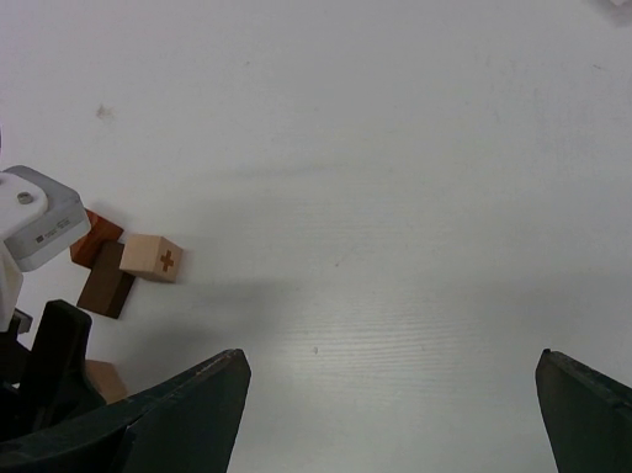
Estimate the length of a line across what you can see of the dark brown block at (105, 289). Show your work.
Physical size ≈ 5.6 cm
Opposite edges: (96, 313), (124, 247)
Size in the image = √((124 − 96)² + (313 − 247)²) = 72 px
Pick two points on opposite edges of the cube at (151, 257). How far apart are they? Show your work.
Physical size ≈ 3.5 cm
Opposite edges: (146, 279), (157, 236)
Size in the image = √((157 − 146)² + (279 − 236)²) = 44 px
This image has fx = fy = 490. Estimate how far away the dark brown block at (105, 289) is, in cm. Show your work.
Depth = focal length × physical size ÷ size in the image = 490 × 5.6 ÷ 72 = 38.1 cm
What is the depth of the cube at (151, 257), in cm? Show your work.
Depth = focal length × physical size ÷ size in the image = 490 × 3.5 ÷ 44 = 39.0 cm
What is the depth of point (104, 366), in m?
0.374
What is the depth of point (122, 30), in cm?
46.1
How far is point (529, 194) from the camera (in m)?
0.373
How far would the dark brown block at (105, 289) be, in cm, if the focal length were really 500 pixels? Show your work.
Depth = focal length × physical size ÷ size in the image = 500 × 5.6 ÷ 72 = 38.9 cm
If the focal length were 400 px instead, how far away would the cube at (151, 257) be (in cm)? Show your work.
Depth = focal length × physical size ÷ size in the image = 400 × 3.5 ÷ 44 = 31.8 cm
